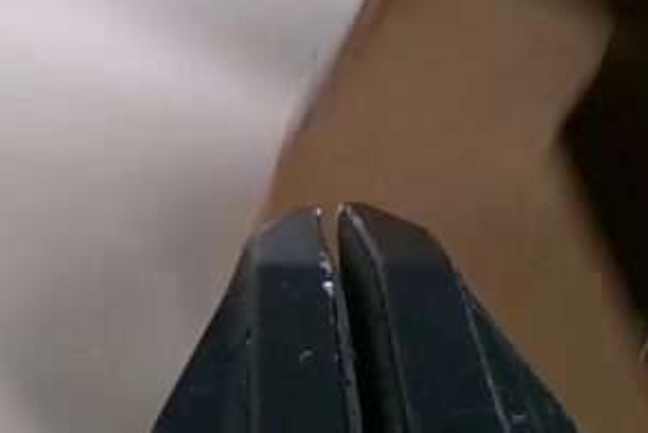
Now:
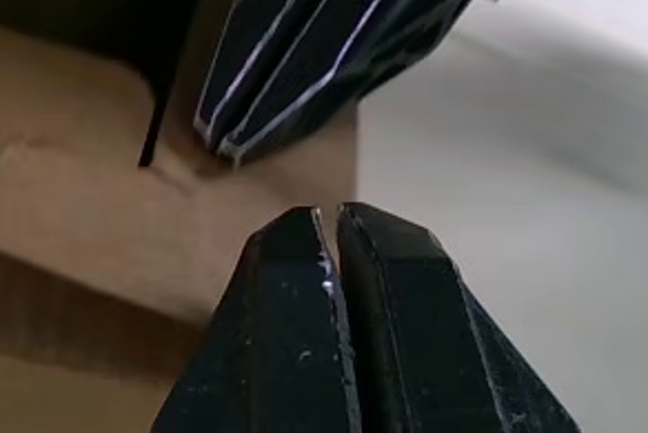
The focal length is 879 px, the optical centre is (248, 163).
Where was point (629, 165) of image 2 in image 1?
out of view
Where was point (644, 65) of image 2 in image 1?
out of view
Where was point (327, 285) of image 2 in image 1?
on the gripper
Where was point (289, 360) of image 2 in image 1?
on the gripper
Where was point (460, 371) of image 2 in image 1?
on the gripper
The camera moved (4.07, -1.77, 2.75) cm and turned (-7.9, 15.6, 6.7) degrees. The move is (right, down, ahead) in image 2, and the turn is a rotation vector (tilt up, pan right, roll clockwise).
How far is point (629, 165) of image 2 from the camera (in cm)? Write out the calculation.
Match in image 1: out of view, so can't triangulate
Depth ≈ 29.1 cm
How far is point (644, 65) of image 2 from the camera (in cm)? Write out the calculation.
Match in image 1: out of view, so can't triangulate
Depth ≈ 34.4 cm
